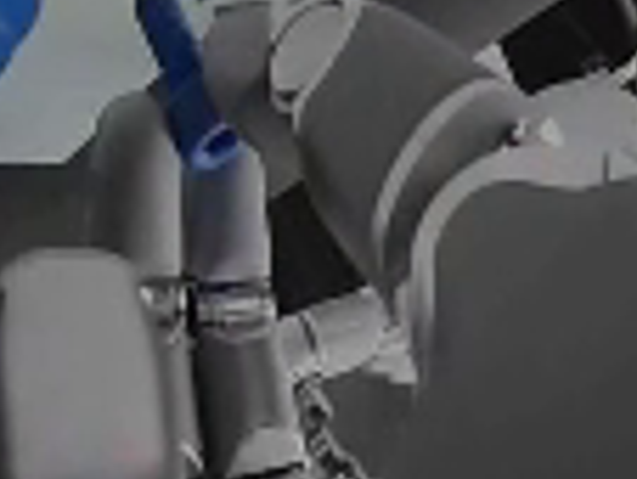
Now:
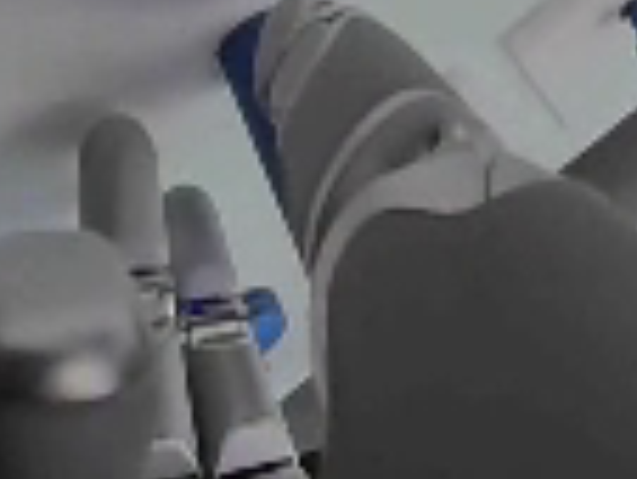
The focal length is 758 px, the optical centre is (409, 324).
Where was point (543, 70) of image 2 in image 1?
out of view
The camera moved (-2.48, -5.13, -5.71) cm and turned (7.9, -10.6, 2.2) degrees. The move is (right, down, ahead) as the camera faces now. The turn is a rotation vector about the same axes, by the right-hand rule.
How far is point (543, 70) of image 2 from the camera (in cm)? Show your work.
Match in image 1: out of view, so can't triangulate
Estimated depth ≈ 24.4 cm
